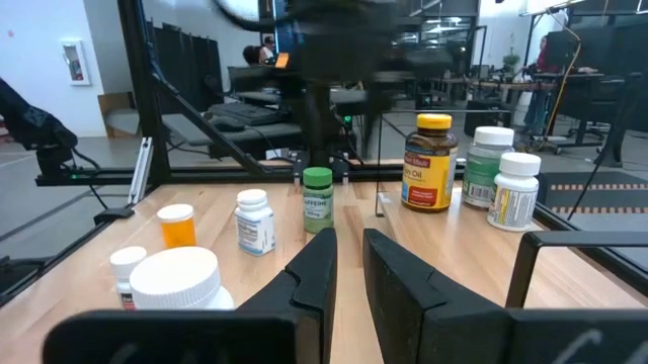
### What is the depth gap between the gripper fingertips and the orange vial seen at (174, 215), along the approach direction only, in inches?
Roughly 11.5 in ahead of the tips.

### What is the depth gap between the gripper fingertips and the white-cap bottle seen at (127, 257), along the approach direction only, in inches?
Roughly 7.3 in ahead of the tips.

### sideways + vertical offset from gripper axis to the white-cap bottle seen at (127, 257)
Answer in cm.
Go 20.8 cm to the left and 13.0 cm down.

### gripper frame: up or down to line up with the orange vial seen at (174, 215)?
In the gripper's frame, pointing straight at the orange vial seen at (174, 215) requires the gripper to move down.

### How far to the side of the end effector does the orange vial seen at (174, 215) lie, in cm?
Close to 20.4 cm to the left.

